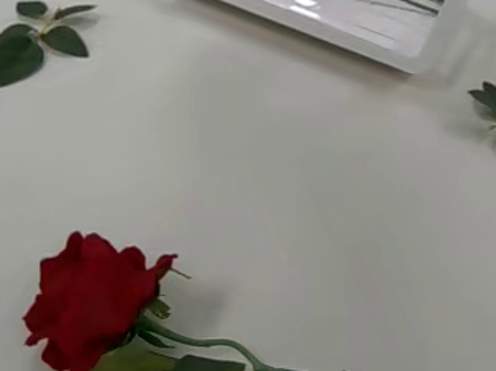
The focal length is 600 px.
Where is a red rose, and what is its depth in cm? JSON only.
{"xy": [87, 301], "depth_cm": 33.3}
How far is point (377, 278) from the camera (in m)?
0.454
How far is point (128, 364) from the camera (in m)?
0.344
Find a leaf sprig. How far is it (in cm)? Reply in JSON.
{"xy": [22, 49], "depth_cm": 59.5}
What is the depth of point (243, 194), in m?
0.499
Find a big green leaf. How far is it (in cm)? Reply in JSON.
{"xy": [125, 368], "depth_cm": 34.4}
